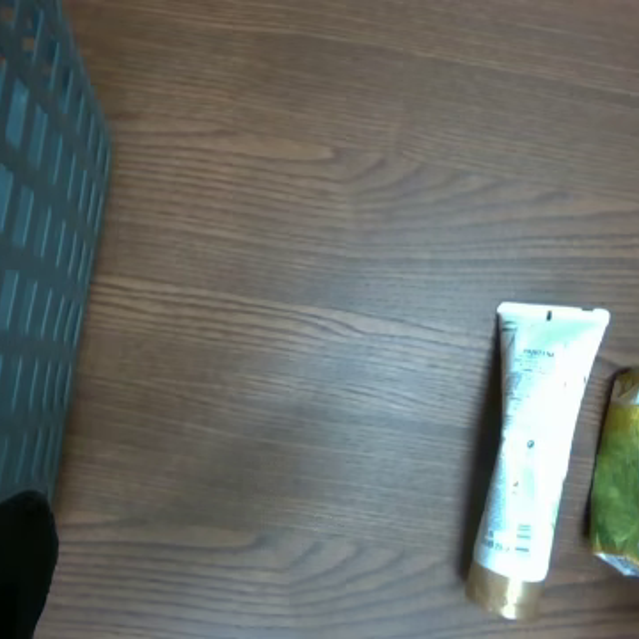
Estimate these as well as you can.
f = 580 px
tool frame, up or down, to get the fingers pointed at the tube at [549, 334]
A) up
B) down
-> B)
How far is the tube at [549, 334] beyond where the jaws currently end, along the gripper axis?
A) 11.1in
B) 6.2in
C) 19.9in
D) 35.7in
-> A)
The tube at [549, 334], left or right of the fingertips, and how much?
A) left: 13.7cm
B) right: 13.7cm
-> B)
